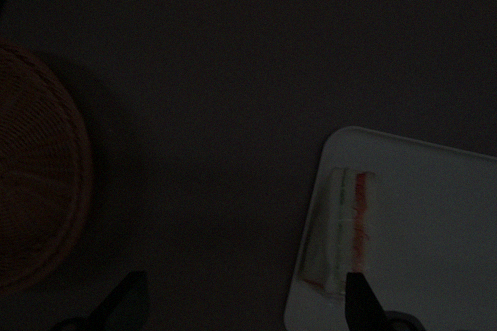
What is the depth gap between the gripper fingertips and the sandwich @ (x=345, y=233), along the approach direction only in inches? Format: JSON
{"estimate_in": 6.4}
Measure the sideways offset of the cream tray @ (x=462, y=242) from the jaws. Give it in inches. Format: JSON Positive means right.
{"right_in": 9.2}
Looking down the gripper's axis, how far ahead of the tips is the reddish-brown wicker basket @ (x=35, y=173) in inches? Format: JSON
{"estimate_in": 9.3}
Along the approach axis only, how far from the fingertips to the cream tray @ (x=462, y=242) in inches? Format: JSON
{"estimate_in": 8.5}
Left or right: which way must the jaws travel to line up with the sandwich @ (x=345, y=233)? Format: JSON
{"estimate": "right"}
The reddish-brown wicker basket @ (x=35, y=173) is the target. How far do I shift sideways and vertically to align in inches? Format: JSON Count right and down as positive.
{"right_in": -10.5, "down_in": -0.3}
